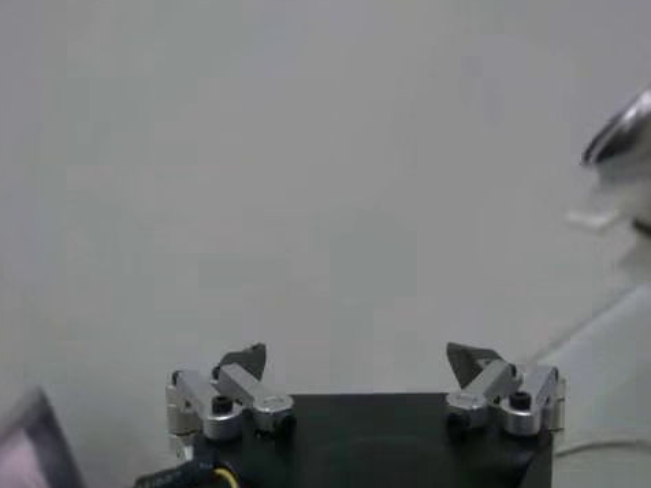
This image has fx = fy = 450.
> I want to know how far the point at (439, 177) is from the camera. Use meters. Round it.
0.64
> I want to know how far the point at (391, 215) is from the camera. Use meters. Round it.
0.66
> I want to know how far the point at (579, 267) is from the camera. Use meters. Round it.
0.62
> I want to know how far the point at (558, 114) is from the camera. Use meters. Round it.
0.60
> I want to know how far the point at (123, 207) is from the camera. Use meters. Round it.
0.73
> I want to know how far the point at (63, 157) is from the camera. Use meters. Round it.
0.74
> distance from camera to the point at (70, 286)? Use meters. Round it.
0.76
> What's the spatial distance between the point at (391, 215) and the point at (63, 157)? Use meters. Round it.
0.54
